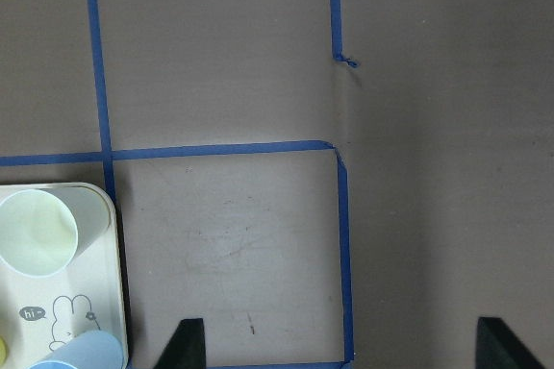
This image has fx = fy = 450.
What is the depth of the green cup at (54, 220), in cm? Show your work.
Real size ≈ 7.6 cm
Endpoints: (54, 188), (54, 274)
Apparent size = 274 − 188 = 86 px
Depth = focal length × real size / apparent size = 450 × 7.6 / 86 = 39.8 cm
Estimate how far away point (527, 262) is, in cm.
46.3
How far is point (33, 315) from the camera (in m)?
0.481
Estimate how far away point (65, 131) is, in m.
0.457
